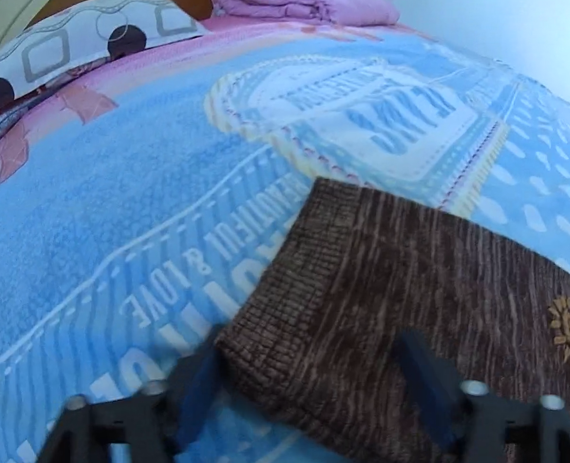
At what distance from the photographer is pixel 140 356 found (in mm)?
103

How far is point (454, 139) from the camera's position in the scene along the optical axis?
0.243 metres

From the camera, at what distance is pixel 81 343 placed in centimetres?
10.3

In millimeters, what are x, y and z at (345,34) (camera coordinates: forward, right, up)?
(539, 123, 450)

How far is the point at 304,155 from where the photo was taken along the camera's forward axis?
19.8 cm

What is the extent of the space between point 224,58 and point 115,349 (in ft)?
1.292

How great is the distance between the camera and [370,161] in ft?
0.661

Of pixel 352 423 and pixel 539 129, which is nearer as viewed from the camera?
pixel 352 423

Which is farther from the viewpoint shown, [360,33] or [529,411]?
[360,33]

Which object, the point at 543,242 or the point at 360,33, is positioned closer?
the point at 543,242

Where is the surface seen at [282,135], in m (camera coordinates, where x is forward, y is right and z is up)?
(0.215, -0.003, 0.074)

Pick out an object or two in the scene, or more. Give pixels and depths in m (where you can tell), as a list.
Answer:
- patterned pillow [65, 50]
- blue printed blanket [131, 216]: 0.154 m

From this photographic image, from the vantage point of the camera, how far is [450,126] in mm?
260

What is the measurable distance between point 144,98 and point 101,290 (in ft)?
0.780

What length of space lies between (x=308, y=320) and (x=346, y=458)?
58 millimetres

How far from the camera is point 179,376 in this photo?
77 mm

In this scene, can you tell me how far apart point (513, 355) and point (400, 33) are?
0.958 metres

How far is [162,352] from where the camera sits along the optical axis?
0.105 metres
